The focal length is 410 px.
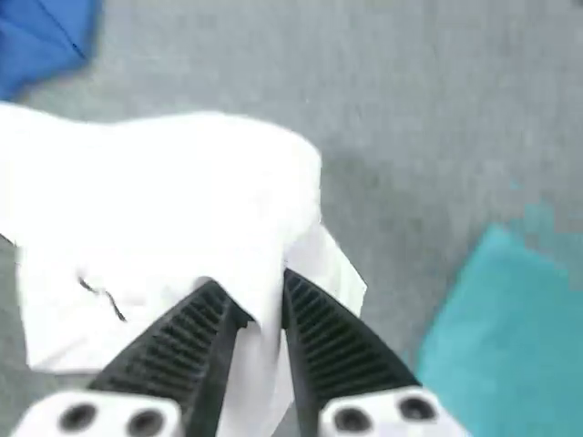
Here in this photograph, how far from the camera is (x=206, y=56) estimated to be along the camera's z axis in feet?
0.941

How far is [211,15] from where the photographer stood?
0.949ft

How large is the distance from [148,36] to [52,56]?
0.065 meters

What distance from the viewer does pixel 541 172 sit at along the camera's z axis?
0.959 feet

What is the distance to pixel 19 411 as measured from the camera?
269 millimetres

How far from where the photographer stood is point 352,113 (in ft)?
0.948

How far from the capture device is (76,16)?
0.281 metres

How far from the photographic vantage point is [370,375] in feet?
0.285

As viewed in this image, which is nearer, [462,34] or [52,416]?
[52,416]

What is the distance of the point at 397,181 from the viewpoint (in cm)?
28.8

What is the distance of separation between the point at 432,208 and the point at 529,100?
0.106 m

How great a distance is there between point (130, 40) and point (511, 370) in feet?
1.096

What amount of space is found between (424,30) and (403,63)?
29 millimetres

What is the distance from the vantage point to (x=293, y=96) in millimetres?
288

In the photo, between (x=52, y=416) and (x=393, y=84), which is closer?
(x=52, y=416)

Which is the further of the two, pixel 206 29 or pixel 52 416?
pixel 206 29

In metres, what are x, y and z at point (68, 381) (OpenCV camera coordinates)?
(-0.142, 0.110, 0.271)

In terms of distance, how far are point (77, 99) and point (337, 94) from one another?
0.580 feet

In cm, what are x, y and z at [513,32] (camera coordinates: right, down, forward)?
(16.3, -13.1, 29.9)

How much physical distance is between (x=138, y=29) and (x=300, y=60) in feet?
0.370

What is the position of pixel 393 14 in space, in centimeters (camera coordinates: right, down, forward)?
(7.6, -14.2, 29.6)
